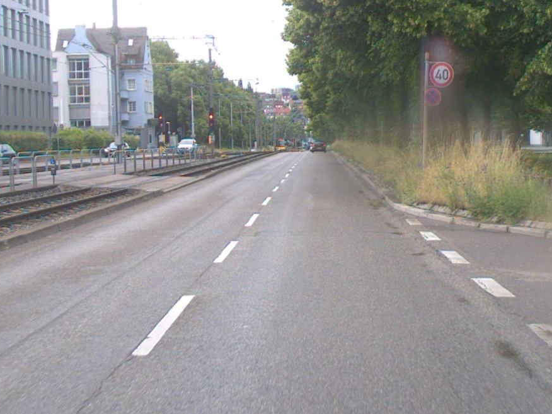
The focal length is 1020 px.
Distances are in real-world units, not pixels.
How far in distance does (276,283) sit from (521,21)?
20.1 meters

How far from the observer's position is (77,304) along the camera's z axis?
1010 cm

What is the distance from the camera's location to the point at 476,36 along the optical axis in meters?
33.6

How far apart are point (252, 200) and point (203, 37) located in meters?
37.0

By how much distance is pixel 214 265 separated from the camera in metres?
13.0

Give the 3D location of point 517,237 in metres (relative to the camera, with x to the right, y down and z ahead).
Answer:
(3.95, 0.48, 16.47)

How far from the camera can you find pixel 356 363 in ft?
23.9

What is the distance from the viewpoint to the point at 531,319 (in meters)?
8.97

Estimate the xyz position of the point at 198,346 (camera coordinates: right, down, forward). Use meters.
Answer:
(-0.59, 1.01, 7.91)

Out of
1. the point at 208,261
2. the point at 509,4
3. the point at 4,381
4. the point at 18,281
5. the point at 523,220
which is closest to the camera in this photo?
the point at 4,381

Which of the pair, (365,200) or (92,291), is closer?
(92,291)

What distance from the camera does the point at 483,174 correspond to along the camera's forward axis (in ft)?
67.0

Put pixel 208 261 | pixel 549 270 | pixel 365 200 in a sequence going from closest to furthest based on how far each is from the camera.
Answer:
pixel 549 270, pixel 208 261, pixel 365 200

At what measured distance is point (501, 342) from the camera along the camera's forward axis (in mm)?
7989

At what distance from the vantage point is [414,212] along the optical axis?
72.0 ft

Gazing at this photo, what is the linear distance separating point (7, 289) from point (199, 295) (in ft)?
7.48

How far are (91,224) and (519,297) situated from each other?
11064mm

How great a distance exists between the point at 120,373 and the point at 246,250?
781cm

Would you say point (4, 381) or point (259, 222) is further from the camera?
point (259, 222)

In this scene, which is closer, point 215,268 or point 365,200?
point 215,268

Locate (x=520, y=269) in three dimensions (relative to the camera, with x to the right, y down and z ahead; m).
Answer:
(3.06, 0.75, 12.65)

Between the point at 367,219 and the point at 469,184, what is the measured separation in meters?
2.27

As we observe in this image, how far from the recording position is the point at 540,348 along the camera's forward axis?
25.8 feet
